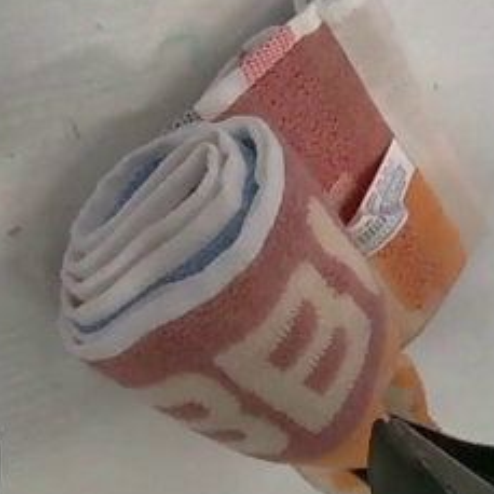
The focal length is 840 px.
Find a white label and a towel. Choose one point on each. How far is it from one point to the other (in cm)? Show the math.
White label: at (382, 214), depth ≈ 25.0 cm
Towel: at (221, 294), depth ≈ 18.0 cm
Offset across the image ≈ 5.3 cm
Depth offset = 25.0 − 18.0 = 7.0 cm
Distance = √(offset across the image² + depth offset²) = √(5.3² + 7.0²) = 8.8 cm
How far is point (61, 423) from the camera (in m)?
0.25
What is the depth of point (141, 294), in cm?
18.3
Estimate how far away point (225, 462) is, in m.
0.30
